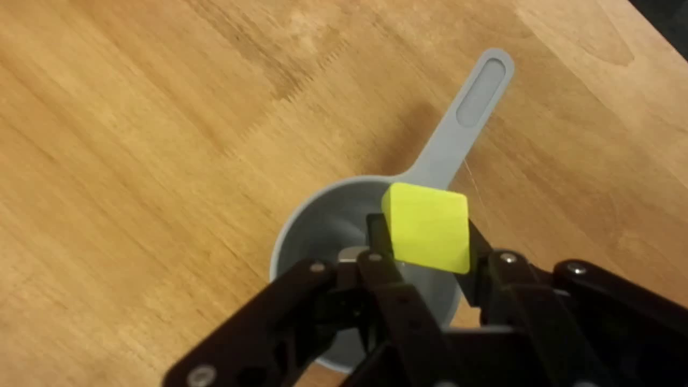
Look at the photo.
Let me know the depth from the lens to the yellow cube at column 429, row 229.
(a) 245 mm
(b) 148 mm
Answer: (b)
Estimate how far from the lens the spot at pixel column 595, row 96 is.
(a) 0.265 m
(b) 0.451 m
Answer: (a)
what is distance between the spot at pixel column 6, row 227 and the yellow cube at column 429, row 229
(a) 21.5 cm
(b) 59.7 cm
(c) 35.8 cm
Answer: (a)
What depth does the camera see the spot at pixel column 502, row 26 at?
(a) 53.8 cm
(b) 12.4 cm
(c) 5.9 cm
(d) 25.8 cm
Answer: (d)
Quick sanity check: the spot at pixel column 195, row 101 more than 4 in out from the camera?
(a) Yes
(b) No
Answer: (a)
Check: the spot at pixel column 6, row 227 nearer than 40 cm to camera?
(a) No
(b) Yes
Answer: (b)
